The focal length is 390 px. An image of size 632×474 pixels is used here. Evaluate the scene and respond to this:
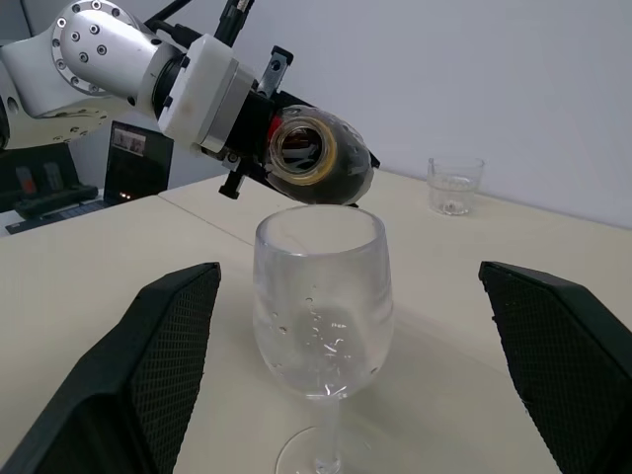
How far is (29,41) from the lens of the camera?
0.790 feet

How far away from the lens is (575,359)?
0.220ft

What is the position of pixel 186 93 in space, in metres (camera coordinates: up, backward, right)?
(0.073, -0.199, -0.064)

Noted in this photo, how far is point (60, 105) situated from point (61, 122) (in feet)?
0.082

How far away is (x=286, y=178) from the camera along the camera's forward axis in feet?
0.687

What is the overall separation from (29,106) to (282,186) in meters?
0.175

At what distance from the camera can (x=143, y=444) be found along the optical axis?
0.202ft

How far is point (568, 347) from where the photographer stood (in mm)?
69

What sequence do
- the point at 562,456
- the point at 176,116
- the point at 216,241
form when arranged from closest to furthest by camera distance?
the point at 562,456, the point at 176,116, the point at 216,241

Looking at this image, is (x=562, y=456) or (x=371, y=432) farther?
(x=371, y=432)

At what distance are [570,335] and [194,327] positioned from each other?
0.072 metres

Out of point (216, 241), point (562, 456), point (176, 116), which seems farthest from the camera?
point (216, 241)

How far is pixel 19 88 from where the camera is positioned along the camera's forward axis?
0.244 metres

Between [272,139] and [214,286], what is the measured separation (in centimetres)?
12.9

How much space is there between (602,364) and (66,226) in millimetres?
680

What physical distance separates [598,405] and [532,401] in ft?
0.064

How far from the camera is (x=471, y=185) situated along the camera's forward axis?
24.24 inches

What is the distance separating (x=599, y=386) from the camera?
2.44 inches

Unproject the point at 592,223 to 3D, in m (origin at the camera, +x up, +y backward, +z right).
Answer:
(0.018, -0.582, 0.416)

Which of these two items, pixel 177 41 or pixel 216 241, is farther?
pixel 216 241

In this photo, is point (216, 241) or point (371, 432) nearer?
point (371, 432)

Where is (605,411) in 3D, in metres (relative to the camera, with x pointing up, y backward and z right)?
(-0.027, -0.061, 0.045)

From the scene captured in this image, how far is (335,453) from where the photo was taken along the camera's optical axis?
25.9 cm
